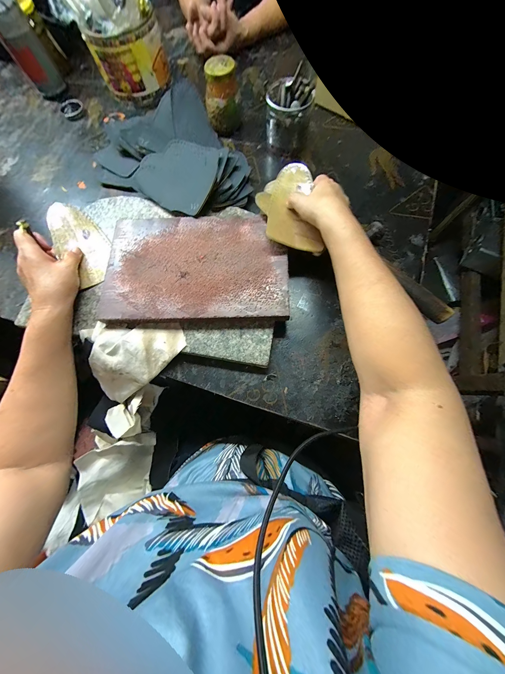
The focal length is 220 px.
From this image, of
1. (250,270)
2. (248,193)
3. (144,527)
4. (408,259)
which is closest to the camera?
(144,527)

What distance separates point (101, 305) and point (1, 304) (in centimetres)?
21.7

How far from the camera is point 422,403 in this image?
0.18 metres

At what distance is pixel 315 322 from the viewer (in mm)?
347

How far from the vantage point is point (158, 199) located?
393 mm

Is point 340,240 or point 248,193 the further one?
point 248,193

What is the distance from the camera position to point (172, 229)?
359 millimetres

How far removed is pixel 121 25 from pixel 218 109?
225mm

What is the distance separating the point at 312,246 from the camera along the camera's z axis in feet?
1.10

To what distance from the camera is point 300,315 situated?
0.35 meters

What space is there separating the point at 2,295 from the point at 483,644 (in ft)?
2.11

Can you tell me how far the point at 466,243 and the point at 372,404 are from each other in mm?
1212

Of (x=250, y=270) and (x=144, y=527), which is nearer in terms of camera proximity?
(x=144, y=527)

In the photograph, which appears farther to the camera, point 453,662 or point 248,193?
point 248,193

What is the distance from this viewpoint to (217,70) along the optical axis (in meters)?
0.39

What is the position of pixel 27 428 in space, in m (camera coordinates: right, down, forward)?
(-0.277, 0.112, 0.270)

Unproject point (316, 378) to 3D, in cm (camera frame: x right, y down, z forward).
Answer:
(9.3, 6.0, 32.0)

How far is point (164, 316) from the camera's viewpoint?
1.039 ft

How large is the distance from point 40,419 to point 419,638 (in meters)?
0.39

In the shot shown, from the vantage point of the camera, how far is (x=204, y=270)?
1.102 feet

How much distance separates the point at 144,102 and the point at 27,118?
289mm

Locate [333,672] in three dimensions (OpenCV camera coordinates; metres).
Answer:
(0.038, 0.160, 0.105)

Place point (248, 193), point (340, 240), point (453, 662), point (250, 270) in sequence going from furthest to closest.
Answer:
point (248, 193)
point (250, 270)
point (340, 240)
point (453, 662)
